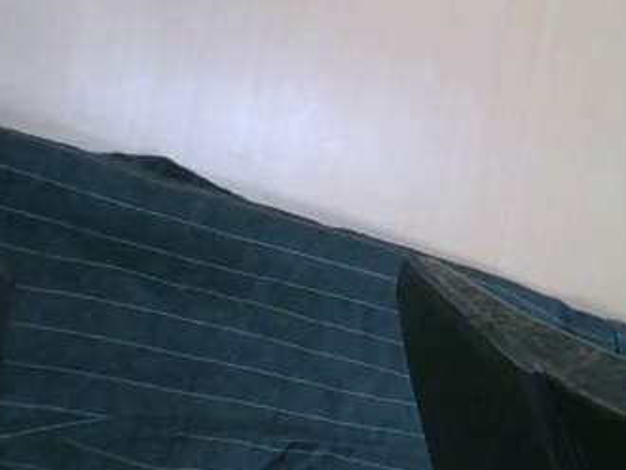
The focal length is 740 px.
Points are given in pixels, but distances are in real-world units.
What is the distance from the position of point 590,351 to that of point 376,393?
0.651ft

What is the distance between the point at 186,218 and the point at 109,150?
3.4cm

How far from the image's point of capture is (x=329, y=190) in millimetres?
284

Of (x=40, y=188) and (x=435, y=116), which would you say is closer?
(x=40, y=188)

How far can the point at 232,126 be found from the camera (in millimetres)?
258

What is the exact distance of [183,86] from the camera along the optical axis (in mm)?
246

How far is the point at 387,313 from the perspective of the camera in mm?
291

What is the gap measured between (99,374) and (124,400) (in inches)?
0.50

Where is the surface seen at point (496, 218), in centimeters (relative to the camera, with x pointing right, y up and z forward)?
(7.9, 0.8, 33.3)

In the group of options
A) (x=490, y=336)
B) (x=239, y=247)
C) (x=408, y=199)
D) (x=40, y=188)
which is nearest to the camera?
(x=490, y=336)

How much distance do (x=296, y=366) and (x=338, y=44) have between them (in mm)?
120

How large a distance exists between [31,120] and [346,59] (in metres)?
0.120

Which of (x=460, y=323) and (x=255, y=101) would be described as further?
(x=255, y=101)

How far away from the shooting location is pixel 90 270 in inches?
8.81

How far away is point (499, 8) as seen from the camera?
0.319 m

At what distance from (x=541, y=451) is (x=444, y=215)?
0.232 metres

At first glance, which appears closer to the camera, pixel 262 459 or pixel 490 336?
pixel 490 336

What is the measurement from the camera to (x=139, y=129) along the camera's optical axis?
23.9 centimetres

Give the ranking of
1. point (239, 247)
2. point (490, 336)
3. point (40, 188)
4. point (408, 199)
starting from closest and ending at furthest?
1. point (490, 336)
2. point (40, 188)
3. point (239, 247)
4. point (408, 199)

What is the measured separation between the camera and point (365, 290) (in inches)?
11.11

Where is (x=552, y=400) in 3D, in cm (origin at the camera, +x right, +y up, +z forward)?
(2.6, -1.8, 8.5)

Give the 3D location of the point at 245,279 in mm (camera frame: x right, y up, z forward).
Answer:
(-23, -15, 253)

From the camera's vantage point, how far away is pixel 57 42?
0.221 meters
